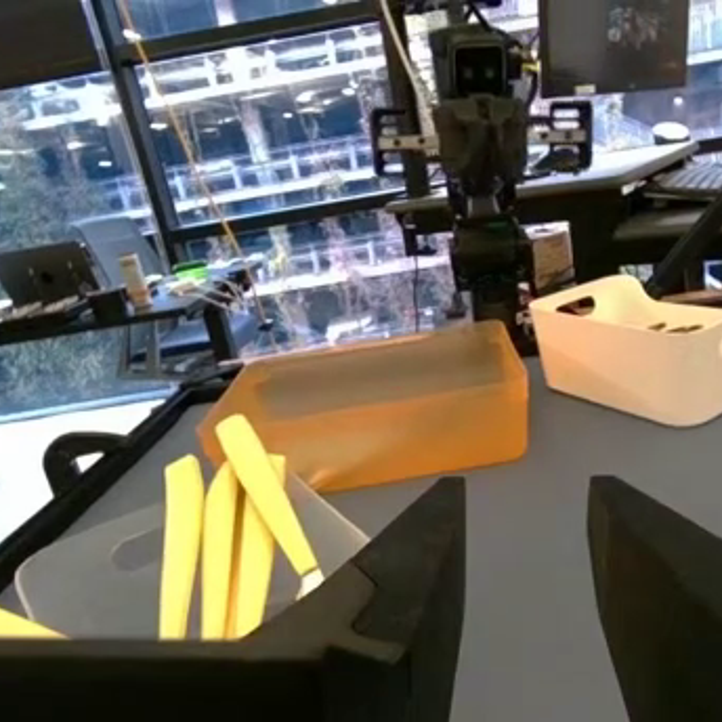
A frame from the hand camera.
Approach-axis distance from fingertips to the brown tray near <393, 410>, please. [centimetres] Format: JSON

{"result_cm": 37.2}

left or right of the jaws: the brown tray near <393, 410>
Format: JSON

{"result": "left"}

